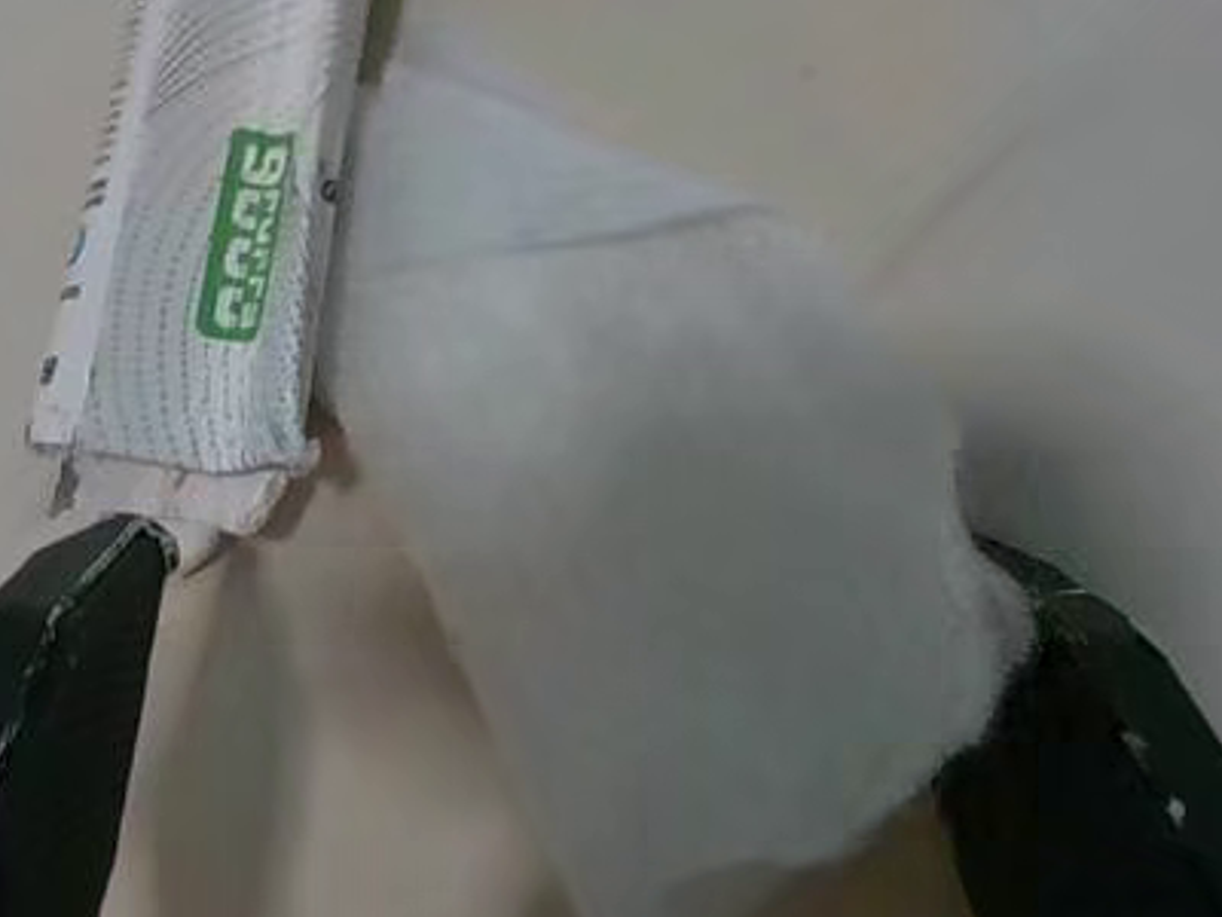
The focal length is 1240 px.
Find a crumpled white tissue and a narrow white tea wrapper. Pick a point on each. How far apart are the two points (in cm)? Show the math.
Crumpled white tissue: pixel (701, 551), depth ≈ 9.5 cm
Narrow white tea wrapper: pixel (221, 184), depth ≈ 11.9 cm
Difference across the image ≈ 5.2 cm
Depth difference = 11.9 - 9.5 = 2.4 cm
Distance = √(difference across the image² + depth difference²) = √(5.2² + 2.4²) = 5.7 cm
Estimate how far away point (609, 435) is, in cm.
10.1
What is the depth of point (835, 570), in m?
0.091
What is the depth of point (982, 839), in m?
0.083
